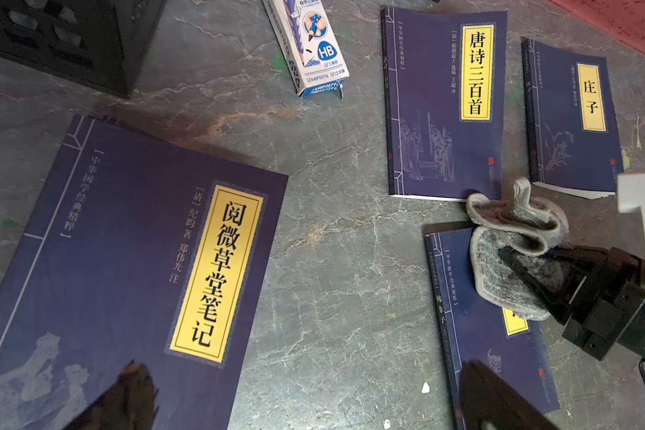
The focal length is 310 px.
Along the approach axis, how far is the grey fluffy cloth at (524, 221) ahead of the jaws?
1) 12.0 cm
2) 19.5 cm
2
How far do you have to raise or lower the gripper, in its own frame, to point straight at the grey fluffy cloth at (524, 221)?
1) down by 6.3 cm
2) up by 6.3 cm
1
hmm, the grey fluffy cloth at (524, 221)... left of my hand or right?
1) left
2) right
2
